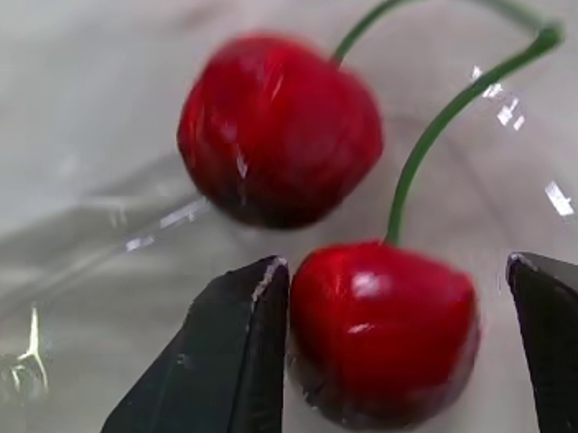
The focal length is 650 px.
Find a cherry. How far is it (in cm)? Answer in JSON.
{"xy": [282, 127], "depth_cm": 9.4}
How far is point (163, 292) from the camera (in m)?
0.113
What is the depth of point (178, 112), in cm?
11.5
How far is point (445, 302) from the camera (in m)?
0.090
